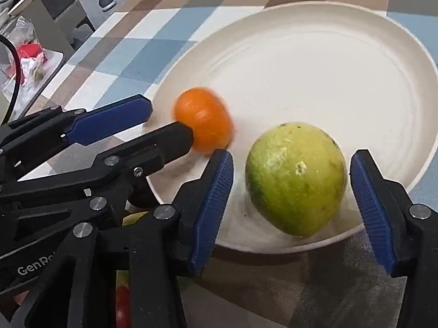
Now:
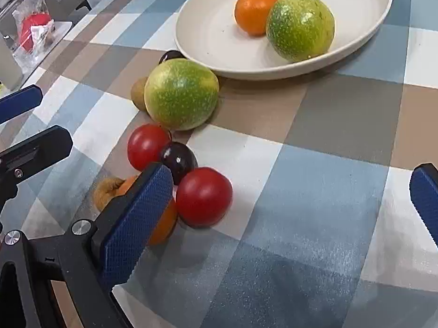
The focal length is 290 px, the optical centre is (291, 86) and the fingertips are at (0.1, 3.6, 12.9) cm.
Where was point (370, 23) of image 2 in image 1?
[408, 138]
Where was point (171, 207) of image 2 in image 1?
out of view
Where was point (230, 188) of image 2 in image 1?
out of view
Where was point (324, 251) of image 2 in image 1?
out of view
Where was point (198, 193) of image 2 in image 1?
out of view
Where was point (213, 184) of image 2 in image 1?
out of view
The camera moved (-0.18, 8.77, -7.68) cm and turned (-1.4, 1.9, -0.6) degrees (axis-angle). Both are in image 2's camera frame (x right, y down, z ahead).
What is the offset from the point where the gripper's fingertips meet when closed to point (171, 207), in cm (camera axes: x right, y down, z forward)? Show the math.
Match in image 1: out of view, so can't triangulate
Depth by eye ≈ 15.5 cm
Right of the camera ≈ -7.3 cm
Down from the camera ≈ 7.4 cm
From the fingertips = (right, down, depth) − fingertips = (-7.3, 7.4, 15.5) − (0.1, 3.6, 12.9) = (-7.4, 3.8, 2.6) cm
Would closing now pinch that exact spot? no
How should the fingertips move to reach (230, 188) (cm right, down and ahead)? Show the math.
Match in image 1: out of view, so can't triangulate
Depth by eye ≈ 16.3 cm
Right of the camera ≈ -3.7 cm
Down from the camera ≈ 6.1 cm
From the fingertips = (right, down, depth) − fingertips = (-3.7, 6.1, 16.3) − (0.1, 3.6, 12.9) = (-3.8, 2.5, 3.4) cm
Would closing now pinch that exact spot? no
